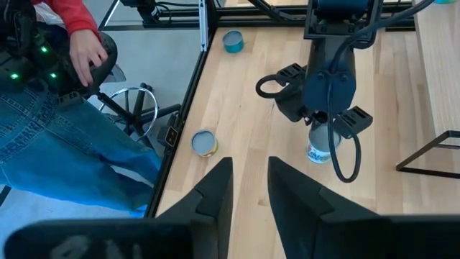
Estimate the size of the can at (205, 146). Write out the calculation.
Physical size: about 7.1 cm
Edges: (197, 132), (211, 155)
Apparent size = sqrt((211 - 197)^2 + (155 - 132)^2) = 27 px
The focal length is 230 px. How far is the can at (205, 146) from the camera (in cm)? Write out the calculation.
Depth = focal length * physical size / apparent size = 230 * 7.1 / 27 = 60.5 cm
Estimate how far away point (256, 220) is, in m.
0.501
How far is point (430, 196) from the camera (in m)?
0.448
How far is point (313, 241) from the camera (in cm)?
6.4
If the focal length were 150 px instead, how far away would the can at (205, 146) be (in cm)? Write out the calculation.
Depth = focal length * physical size / apparent size = 150 * 7.1 / 27 = 39.4 cm
